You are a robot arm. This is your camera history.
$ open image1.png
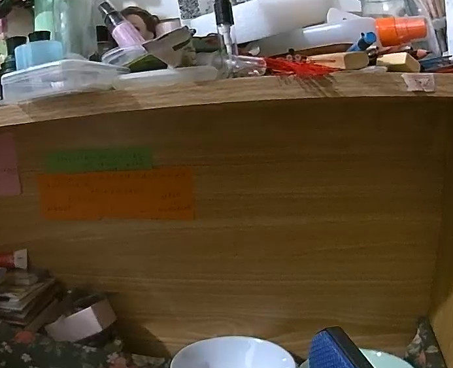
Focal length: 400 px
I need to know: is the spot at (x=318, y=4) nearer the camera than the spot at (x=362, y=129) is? Yes
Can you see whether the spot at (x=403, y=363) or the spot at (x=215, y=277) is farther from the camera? spot at (x=215, y=277)
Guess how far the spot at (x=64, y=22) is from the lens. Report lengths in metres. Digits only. 0.350
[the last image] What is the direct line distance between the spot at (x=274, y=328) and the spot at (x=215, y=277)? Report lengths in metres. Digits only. 0.105
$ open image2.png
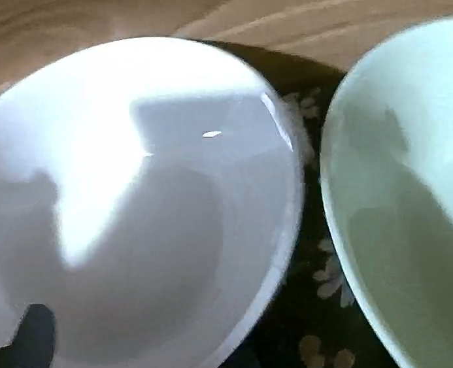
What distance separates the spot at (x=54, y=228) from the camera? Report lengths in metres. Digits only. 0.153
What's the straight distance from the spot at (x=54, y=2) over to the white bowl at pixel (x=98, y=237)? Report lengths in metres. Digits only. 0.095
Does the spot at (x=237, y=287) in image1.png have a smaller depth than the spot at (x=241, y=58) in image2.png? No
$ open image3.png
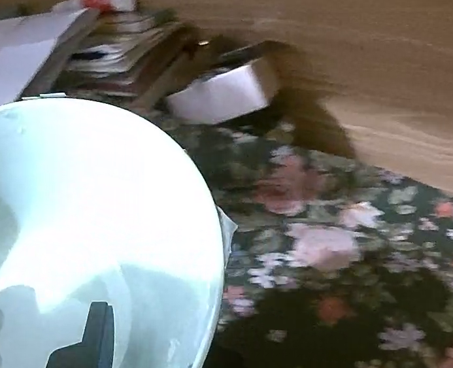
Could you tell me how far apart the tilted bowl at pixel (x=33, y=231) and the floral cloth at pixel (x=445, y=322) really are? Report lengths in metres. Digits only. 0.251
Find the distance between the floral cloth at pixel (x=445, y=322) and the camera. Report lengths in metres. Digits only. 0.230
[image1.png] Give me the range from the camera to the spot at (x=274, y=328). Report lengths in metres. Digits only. 0.499
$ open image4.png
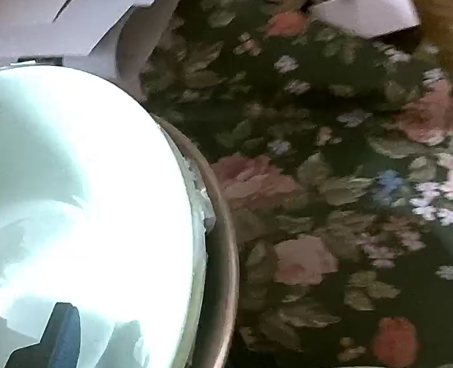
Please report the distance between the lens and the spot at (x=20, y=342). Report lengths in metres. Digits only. 0.127
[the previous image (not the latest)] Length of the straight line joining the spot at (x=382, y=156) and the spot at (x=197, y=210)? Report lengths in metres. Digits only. 0.283
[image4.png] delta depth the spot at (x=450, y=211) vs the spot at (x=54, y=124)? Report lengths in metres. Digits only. 0.093
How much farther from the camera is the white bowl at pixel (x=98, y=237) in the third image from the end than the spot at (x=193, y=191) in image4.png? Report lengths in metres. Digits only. 0.047
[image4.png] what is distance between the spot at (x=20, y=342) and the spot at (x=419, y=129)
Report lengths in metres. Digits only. 0.285
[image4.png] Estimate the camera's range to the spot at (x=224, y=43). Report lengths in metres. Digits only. 0.238
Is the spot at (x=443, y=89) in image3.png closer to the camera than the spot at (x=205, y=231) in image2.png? No
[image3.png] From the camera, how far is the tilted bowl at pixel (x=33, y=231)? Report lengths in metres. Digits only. 0.150
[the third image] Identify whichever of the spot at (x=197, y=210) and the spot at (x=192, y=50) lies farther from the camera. spot at (x=192, y=50)
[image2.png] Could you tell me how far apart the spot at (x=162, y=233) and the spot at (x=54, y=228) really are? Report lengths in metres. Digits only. 0.048
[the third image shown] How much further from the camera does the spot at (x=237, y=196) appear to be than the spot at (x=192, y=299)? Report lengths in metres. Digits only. 0.221
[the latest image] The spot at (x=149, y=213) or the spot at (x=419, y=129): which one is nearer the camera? spot at (x=149, y=213)
